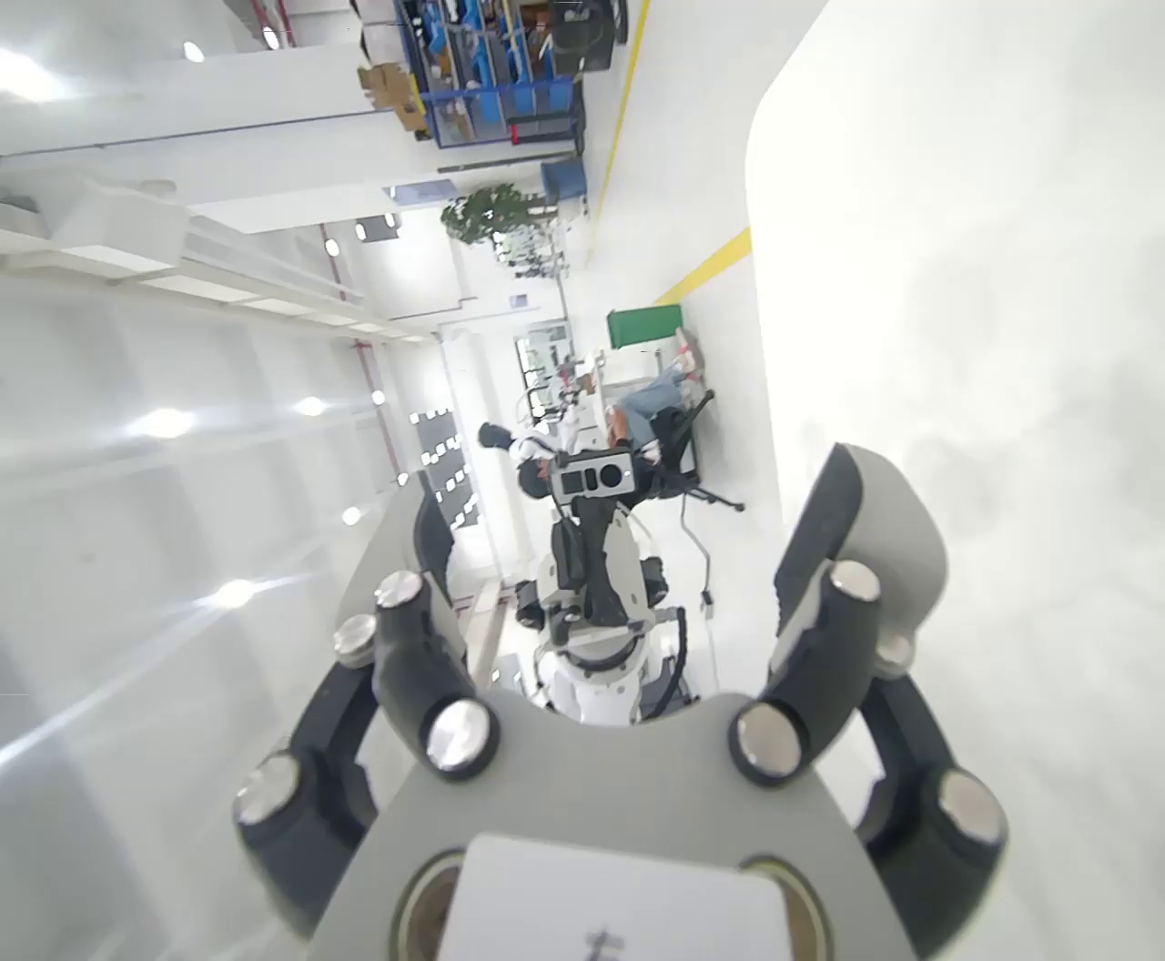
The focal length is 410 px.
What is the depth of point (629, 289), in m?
3.778
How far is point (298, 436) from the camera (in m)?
4.886
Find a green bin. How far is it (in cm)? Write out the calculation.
Pixel: (641, 325)
Opposite edges: (609, 330), (681, 322)
Apparent size = sqrt((681 - 609)**2 + (330 - 322)**2) = 72 px
Actual size ~ 47.8 cm
Distance = focal length * actual size / apparent size = 410 * 47.8 / 72 = 272.2 cm
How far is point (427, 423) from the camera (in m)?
6.922
